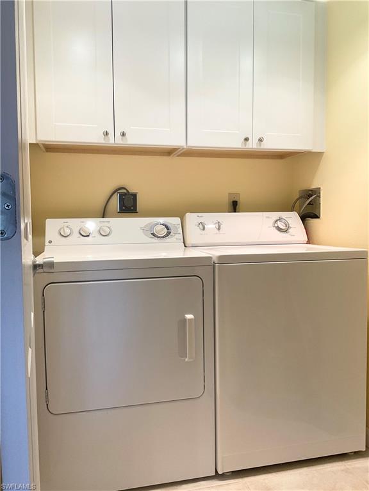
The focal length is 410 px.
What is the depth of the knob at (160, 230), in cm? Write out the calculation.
Opposite edges: (152, 230), (169, 230)
Physical span ≈ 8.1 cm
Span in the image = 169 - 152 = 17 px
Distance = focal length * physical span / span in the image = 410 * 8.1 / 17 = 195.4 cm
